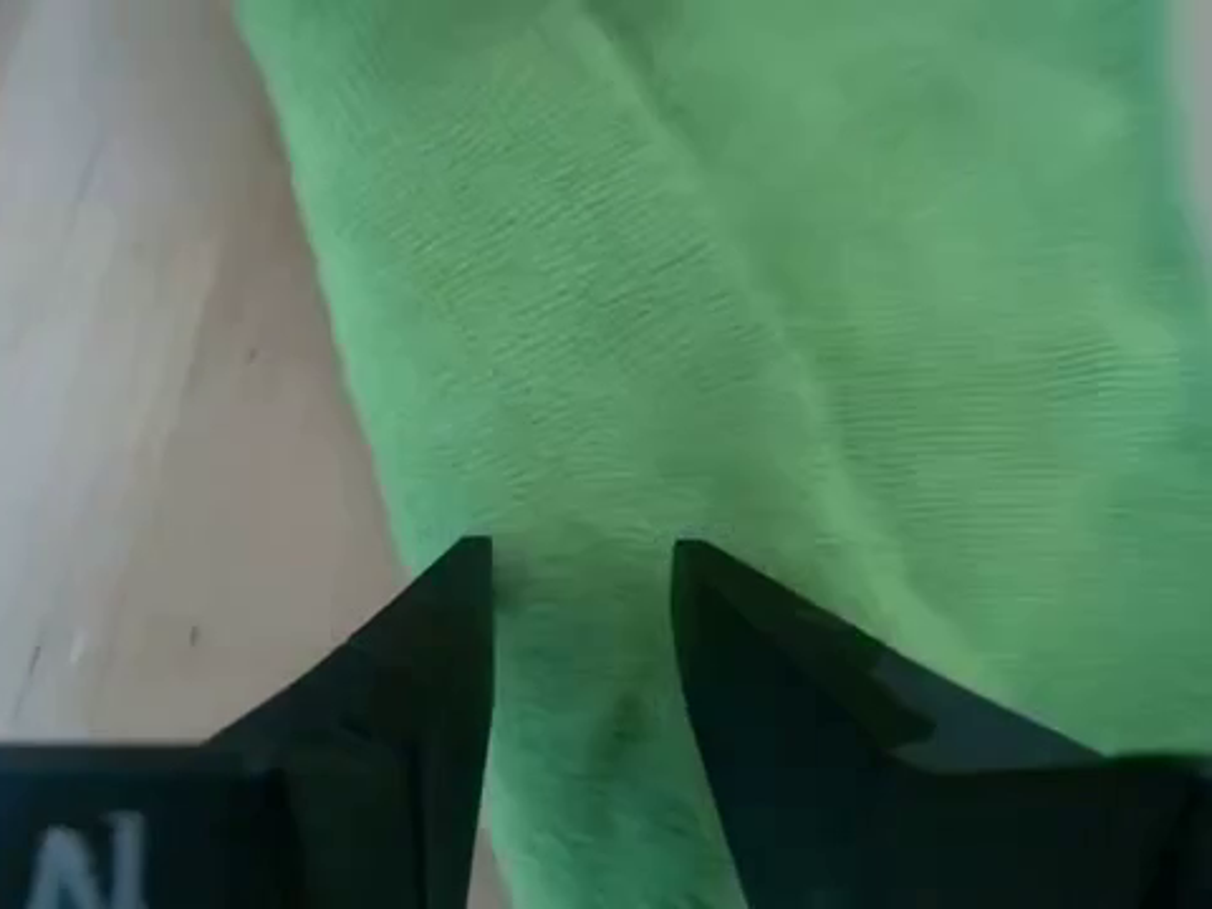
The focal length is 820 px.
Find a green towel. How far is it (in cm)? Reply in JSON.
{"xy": [932, 415], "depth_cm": 12.9}
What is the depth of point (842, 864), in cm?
6.5
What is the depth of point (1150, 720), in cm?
12.5
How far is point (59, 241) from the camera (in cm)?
13.6
